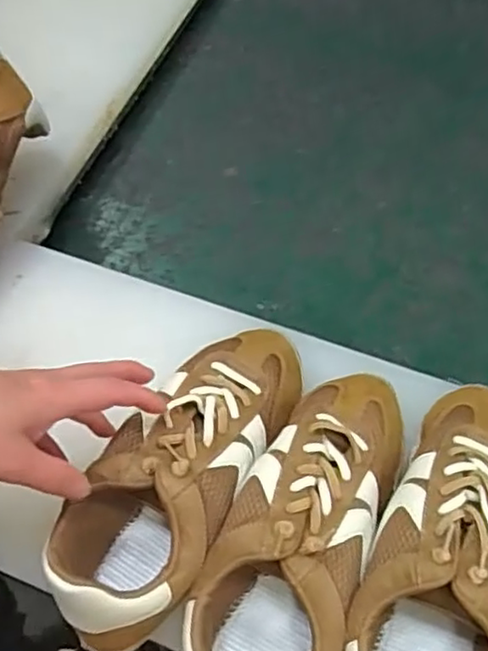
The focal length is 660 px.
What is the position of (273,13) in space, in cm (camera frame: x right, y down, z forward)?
(3.6, -36.3, 77.8)

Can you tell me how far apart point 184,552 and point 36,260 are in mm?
300

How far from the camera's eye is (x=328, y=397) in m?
0.445

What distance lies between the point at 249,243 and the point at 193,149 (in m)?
0.134

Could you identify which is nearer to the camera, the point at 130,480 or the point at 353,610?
the point at 353,610

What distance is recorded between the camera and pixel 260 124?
2.300ft

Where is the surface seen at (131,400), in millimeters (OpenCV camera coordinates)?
(-67, 46, 397)

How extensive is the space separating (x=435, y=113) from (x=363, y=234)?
7.08 inches

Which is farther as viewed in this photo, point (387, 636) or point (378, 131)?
point (378, 131)

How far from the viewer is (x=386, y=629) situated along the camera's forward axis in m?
0.397

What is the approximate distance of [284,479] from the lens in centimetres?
39.8

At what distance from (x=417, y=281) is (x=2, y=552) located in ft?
1.351

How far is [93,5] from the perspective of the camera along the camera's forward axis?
86.4cm

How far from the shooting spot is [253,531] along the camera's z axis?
1.238 feet

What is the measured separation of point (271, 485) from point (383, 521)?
73 mm

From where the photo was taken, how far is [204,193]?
0.659 metres

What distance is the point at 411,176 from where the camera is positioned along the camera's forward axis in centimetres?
66.0

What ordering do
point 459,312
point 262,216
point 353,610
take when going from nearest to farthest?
point 353,610 → point 459,312 → point 262,216

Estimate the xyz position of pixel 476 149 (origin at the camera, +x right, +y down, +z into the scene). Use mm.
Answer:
(237, -177, 667)

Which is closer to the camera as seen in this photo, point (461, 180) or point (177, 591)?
point (177, 591)

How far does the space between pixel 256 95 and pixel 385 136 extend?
146 millimetres

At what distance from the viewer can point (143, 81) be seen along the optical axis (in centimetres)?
70.6

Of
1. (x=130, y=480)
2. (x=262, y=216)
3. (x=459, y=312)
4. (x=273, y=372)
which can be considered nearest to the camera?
(x=130, y=480)
